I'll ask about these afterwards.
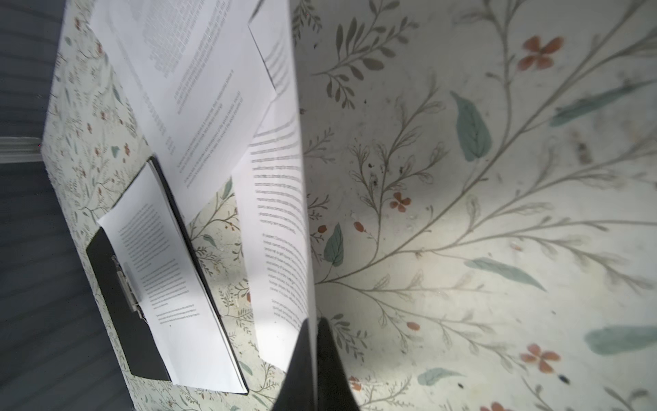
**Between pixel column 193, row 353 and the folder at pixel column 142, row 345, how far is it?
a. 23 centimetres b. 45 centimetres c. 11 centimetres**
a

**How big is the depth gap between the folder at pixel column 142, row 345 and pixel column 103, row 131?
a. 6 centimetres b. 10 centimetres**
b

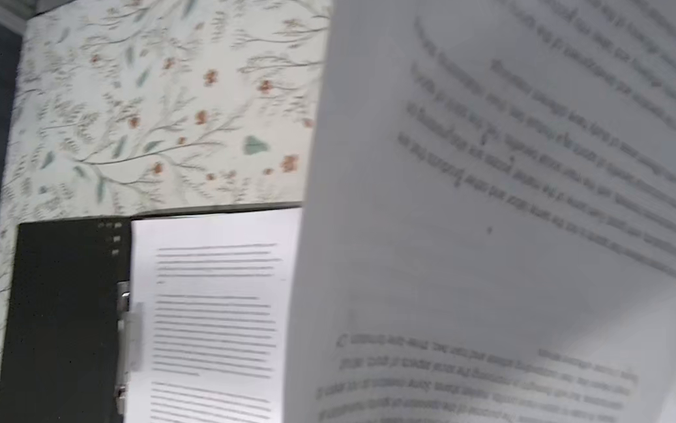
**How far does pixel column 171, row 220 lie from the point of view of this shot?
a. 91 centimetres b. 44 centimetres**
b

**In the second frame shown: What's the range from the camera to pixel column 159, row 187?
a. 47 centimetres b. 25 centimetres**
a

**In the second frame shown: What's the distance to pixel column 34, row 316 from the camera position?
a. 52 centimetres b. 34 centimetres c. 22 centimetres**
a

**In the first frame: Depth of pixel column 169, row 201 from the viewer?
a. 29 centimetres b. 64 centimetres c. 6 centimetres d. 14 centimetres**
a

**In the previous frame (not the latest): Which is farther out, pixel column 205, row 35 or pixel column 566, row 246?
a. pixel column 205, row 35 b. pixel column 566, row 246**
a

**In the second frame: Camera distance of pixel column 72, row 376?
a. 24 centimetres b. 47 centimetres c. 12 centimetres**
b

